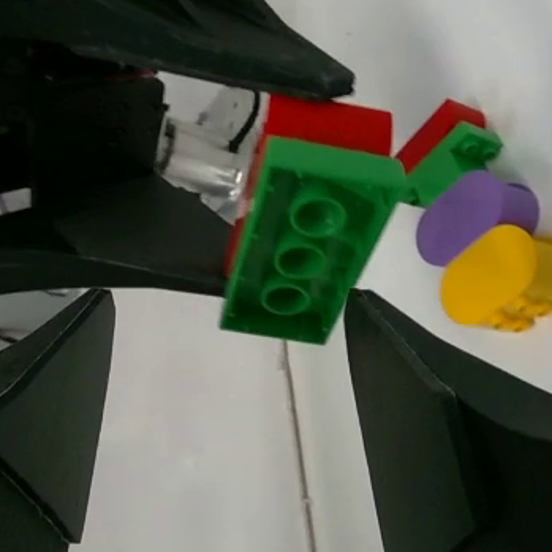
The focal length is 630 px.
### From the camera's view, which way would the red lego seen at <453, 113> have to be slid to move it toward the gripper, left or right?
left

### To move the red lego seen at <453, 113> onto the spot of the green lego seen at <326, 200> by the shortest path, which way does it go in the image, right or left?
left

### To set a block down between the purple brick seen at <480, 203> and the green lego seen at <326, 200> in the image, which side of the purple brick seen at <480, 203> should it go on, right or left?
left

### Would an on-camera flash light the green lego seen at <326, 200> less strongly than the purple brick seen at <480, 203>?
no

